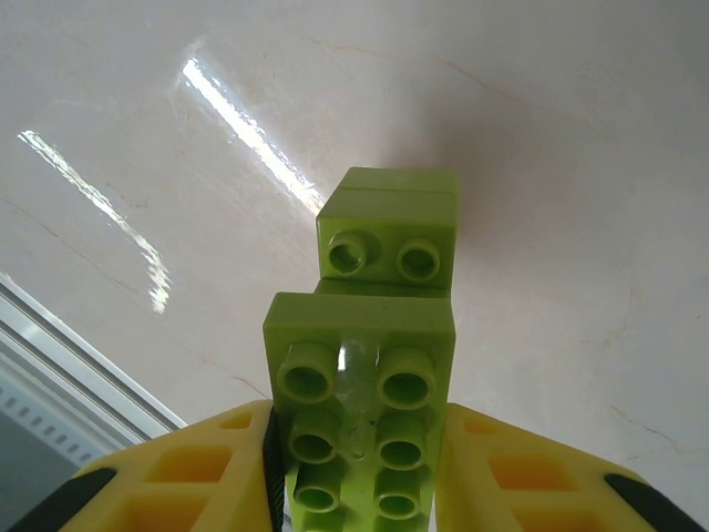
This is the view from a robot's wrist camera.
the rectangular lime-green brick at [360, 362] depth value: 75 mm
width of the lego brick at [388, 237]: 30 mm
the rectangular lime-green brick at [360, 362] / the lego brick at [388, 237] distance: 31 mm
